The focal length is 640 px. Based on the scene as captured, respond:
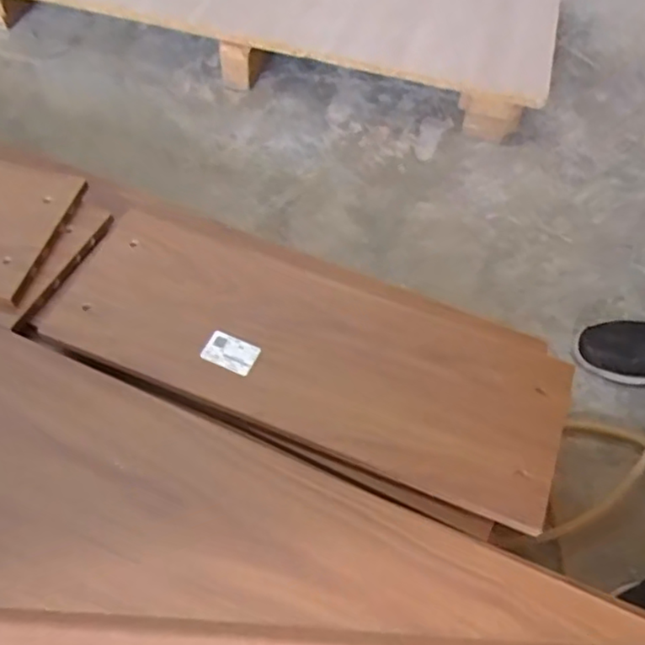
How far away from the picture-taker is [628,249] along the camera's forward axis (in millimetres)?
1090

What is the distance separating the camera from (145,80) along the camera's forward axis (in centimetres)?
124.3

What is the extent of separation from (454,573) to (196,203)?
0.68 meters

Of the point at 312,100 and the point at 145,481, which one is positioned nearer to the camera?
the point at 145,481

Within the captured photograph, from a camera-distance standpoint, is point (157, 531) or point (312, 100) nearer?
point (157, 531)

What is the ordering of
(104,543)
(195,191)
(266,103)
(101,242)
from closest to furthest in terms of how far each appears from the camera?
(104,543) → (101,242) → (195,191) → (266,103)

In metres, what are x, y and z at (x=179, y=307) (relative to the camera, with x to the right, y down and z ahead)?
(-0.169, -0.017, 0.755)

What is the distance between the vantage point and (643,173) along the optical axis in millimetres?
1201

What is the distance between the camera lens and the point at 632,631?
0.60 meters

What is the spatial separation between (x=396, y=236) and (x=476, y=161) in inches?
9.57

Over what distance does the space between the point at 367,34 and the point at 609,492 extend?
0.89m

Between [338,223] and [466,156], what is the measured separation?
1.021ft

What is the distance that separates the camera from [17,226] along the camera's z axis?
0.80m

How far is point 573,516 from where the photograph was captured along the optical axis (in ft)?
2.68

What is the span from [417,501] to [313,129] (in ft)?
2.55

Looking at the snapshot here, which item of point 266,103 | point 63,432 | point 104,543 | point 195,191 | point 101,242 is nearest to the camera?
point 104,543

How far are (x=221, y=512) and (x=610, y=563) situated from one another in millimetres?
496

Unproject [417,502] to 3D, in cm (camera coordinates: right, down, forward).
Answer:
(10.2, 19.3, 68.5)

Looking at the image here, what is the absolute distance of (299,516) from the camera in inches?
26.15

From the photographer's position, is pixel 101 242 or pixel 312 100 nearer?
pixel 101 242

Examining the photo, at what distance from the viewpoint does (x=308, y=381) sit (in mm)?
723

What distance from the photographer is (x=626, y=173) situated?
1198mm

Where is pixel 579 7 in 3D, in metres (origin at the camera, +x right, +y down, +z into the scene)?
(0.593, -0.725, 1.469)
